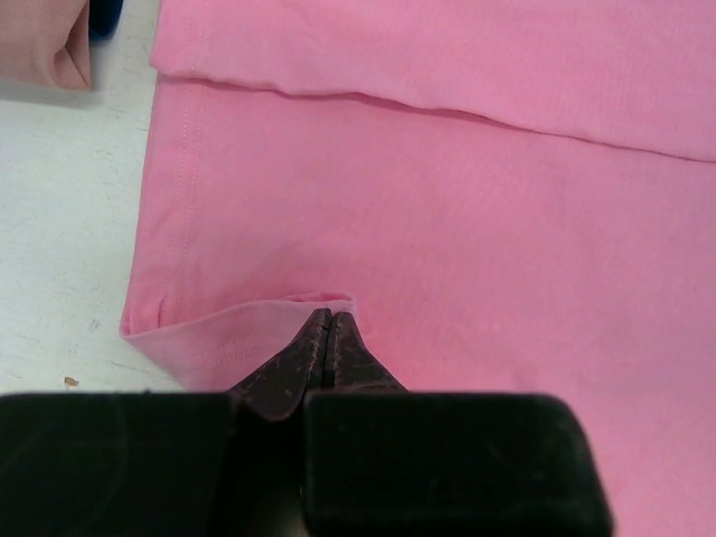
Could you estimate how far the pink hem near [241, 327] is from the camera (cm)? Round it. 19
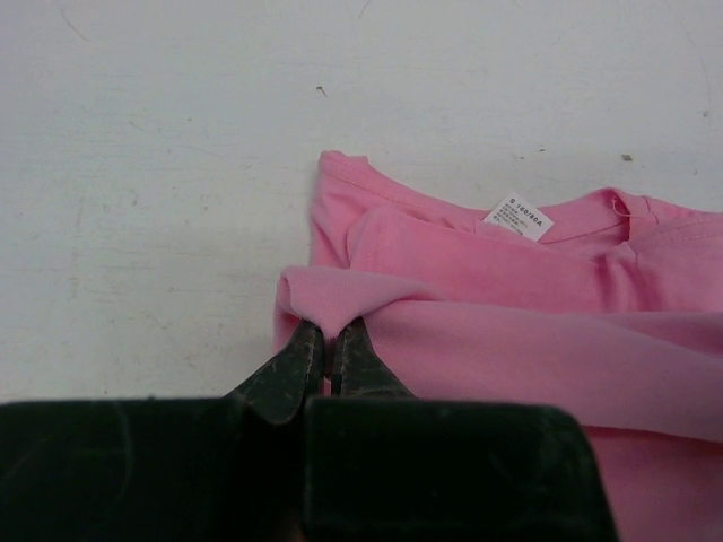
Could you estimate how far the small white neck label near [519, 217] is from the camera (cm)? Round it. 26
